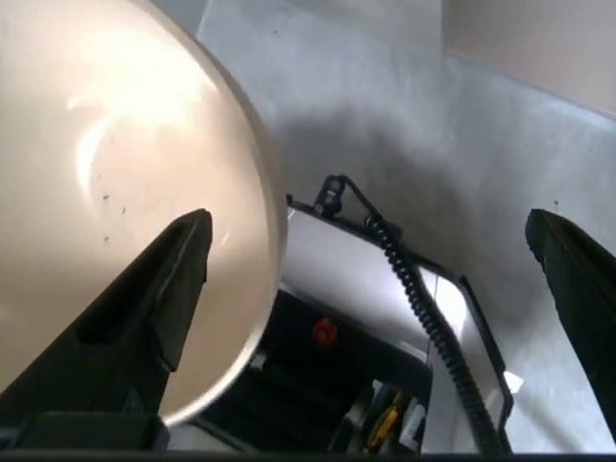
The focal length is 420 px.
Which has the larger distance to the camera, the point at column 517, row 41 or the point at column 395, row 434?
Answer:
point at column 395, row 434
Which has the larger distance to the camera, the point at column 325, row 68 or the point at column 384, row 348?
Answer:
point at column 325, row 68
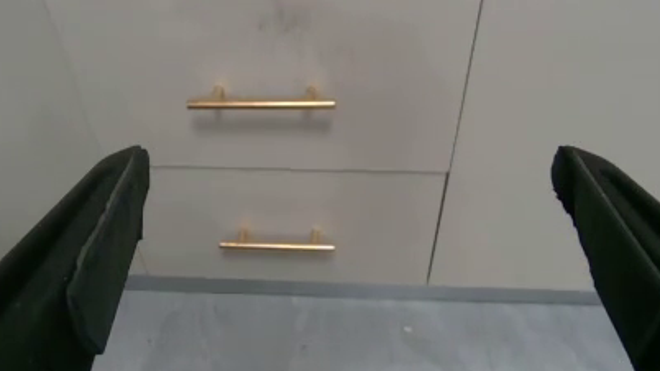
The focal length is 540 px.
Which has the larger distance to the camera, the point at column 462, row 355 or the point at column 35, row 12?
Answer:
point at column 462, row 355
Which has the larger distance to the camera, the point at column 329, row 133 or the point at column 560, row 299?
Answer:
point at column 560, row 299
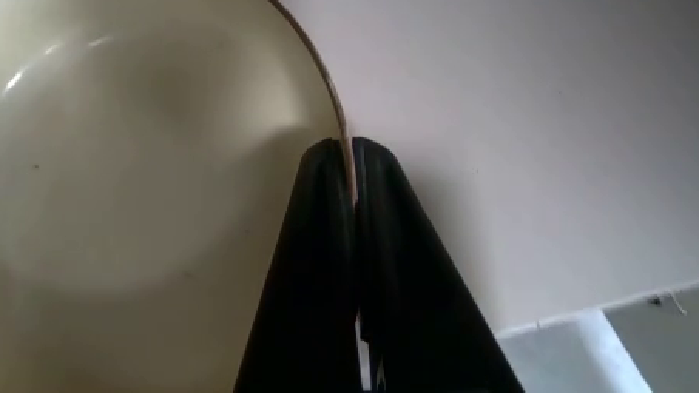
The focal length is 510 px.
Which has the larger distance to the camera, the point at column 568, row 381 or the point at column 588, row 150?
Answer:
point at column 568, row 381
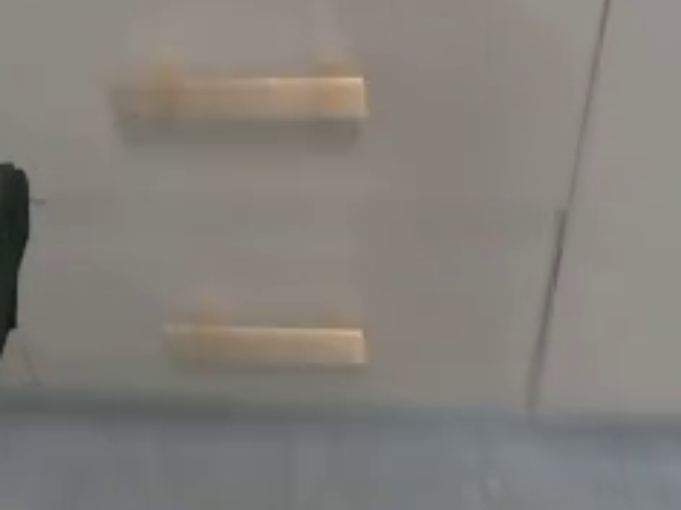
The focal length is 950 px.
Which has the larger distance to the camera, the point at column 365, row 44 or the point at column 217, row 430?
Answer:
point at column 217, row 430
